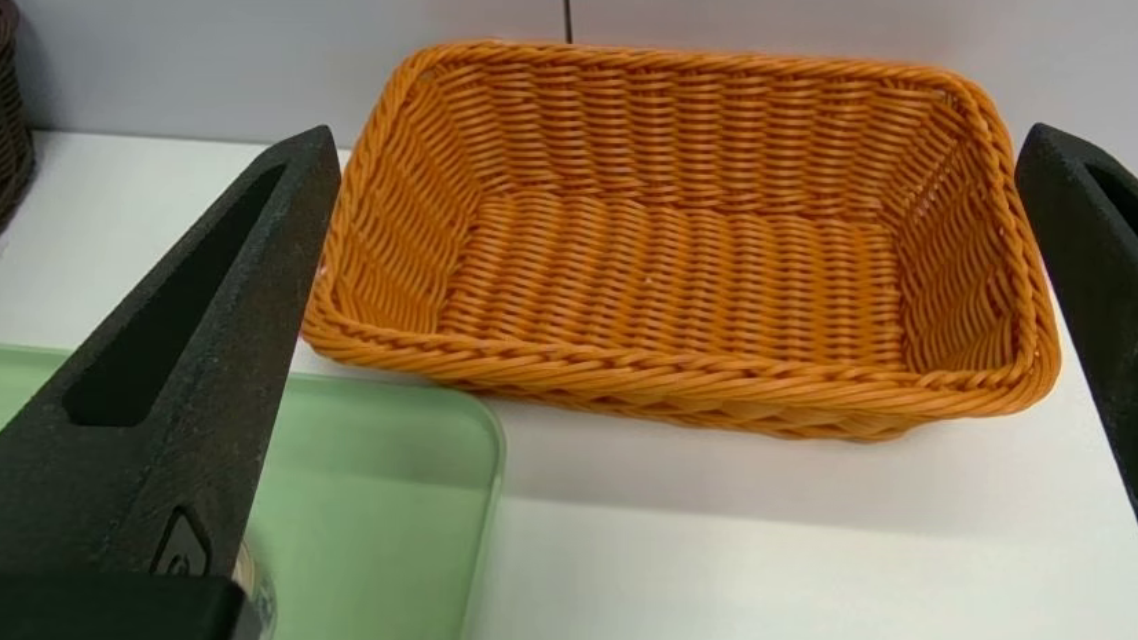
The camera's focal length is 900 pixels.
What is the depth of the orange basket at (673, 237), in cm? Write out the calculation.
Actual size ~ 18.2 cm
Opposite edges: (677, 421), (696, 53)
Apparent size = sqrt((696 - 677)**2 + (421 - 53)**2) = 368 px
Depth = focal length * actual size / apparent size = 900 * 18.2 / 368 = 44.5 cm
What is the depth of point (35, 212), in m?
0.529
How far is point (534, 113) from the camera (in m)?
0.483
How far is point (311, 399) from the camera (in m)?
0.425
